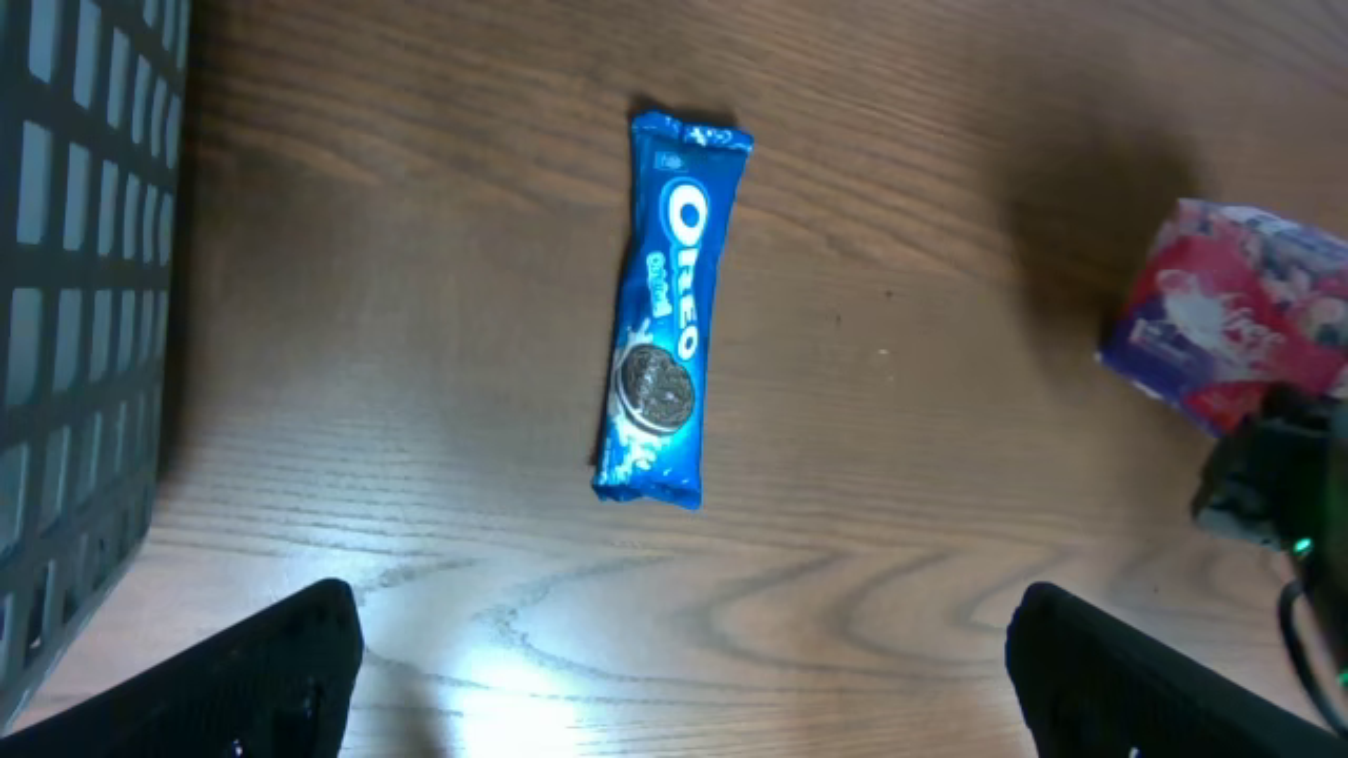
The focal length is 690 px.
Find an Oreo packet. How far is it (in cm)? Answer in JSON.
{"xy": [689, 156], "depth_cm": 34.2}
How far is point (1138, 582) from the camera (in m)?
0.513
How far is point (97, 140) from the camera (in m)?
0.184
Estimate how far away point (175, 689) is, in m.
0.064
